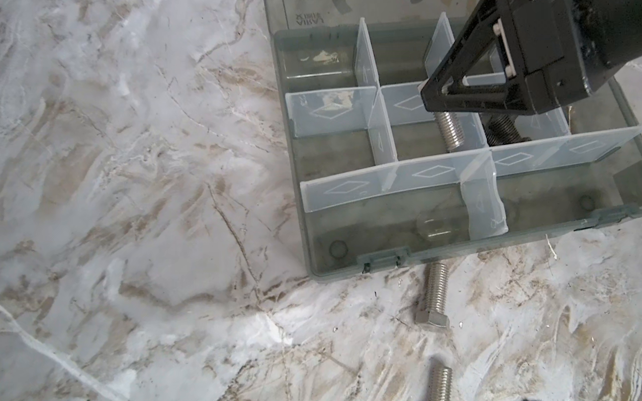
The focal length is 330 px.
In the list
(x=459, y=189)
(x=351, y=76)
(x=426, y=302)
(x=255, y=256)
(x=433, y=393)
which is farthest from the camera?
(x=351, y=76)

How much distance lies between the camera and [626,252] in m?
0.278

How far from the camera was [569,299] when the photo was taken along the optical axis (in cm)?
26.3

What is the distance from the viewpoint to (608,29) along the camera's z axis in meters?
0.147

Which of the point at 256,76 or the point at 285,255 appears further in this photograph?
the point at 256,76

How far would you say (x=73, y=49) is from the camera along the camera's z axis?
0.346 metres

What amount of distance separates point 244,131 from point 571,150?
0.289m

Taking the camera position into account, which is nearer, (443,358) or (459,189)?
(443,358)

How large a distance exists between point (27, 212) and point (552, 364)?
43.6 cm

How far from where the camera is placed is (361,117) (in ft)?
0.984

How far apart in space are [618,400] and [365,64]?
0.332m

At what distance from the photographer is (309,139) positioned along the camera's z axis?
0.315 meters

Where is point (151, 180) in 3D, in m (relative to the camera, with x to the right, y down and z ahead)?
(-0.140, -0.013, 0.300)

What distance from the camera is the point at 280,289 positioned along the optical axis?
0.877 feet

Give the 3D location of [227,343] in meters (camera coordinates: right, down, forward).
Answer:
(-0.070, 0.102, 0.253)

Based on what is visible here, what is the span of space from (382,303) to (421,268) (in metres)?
0.044

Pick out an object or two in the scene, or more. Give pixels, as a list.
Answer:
- open box (452, 237)

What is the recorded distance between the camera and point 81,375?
247 millimetres
